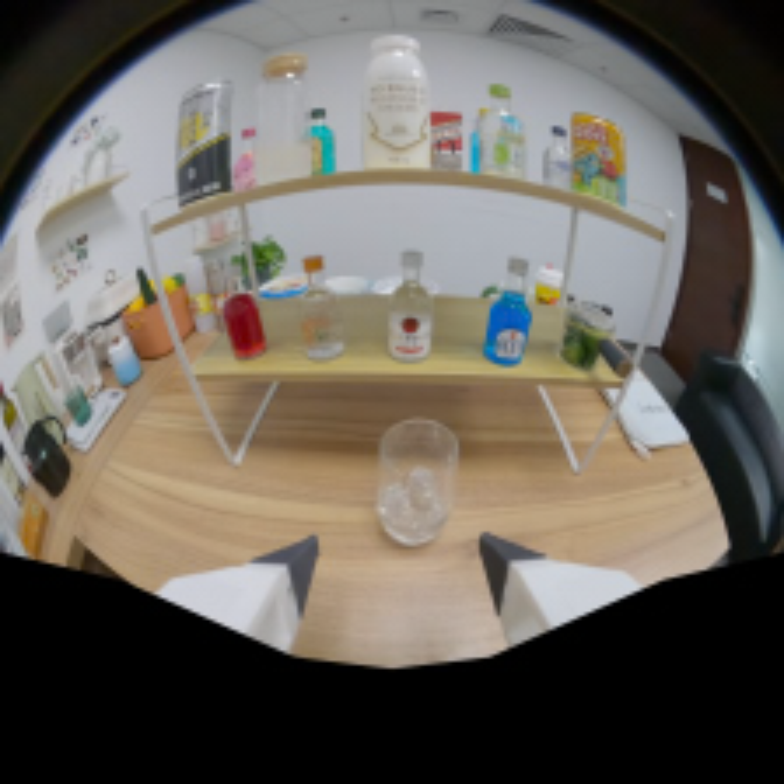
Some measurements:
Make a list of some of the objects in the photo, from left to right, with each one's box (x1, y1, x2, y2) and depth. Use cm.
1. two-tier shelf rack: [140, 168, 676, 472]; 28.5 cm
2. red liquid bottle: [224, 276, 266, 360]; 26.8 cm
3. clear glass bottle: [301, 256, 343, 360]; 25.6 cm
4. clear glass bottle: [312, 108, 336, 175]; 24.2 cm
5. clear glass cup: [378, 420, 458, 546]; 28.2 cm
6. clear glass bottle: [388, 252, 434, 360]; 24.7 cm
7. blue liquid bottle: [483, 259, 532, 368]; 24.8 cm
8. glass jar: [560, 301, 616, 371]; 24.5 cm

